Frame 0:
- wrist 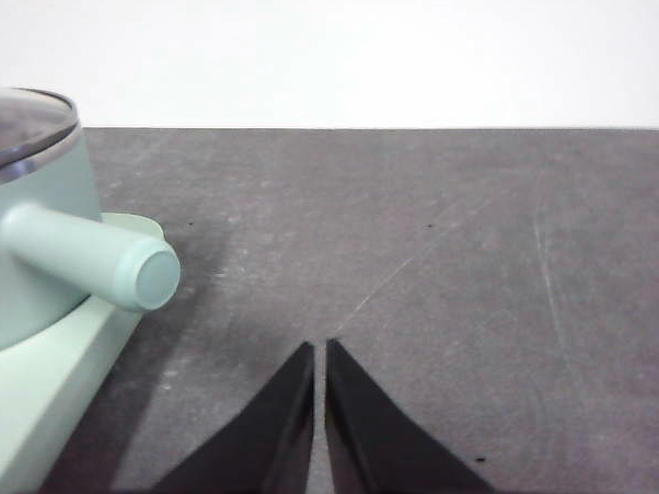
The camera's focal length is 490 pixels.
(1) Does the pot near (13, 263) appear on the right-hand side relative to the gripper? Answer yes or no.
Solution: no
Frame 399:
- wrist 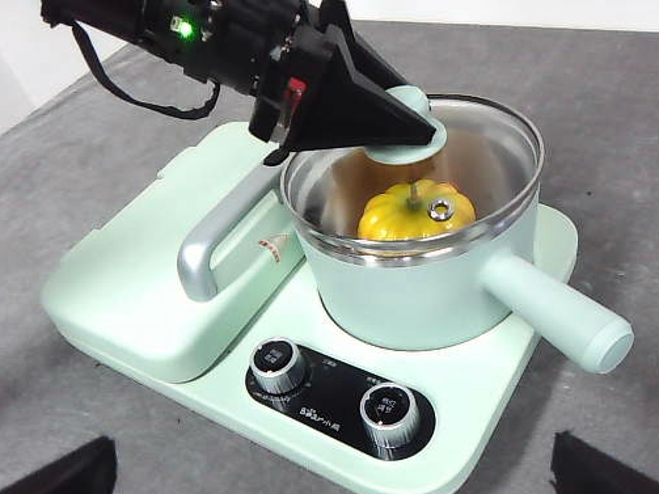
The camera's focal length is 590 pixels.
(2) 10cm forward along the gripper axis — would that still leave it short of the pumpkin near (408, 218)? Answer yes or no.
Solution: yes
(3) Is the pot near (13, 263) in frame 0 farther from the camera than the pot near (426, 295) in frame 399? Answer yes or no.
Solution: no
